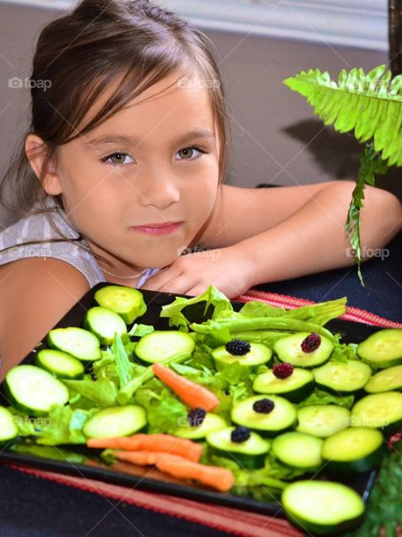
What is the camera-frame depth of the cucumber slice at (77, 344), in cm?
80.1
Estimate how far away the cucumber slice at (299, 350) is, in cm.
79.1
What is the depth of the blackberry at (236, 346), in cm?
78.8
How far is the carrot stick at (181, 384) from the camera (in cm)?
73.4
